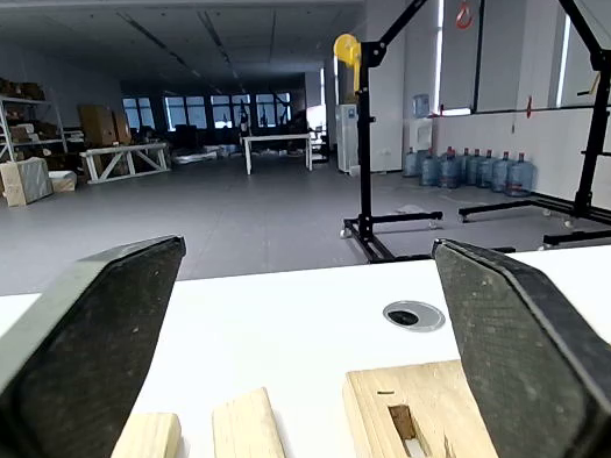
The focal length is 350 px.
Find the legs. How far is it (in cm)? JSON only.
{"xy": [254, 430], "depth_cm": 20.4}
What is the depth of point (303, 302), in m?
0.388
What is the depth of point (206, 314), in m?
0.376
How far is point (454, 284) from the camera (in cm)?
8.6
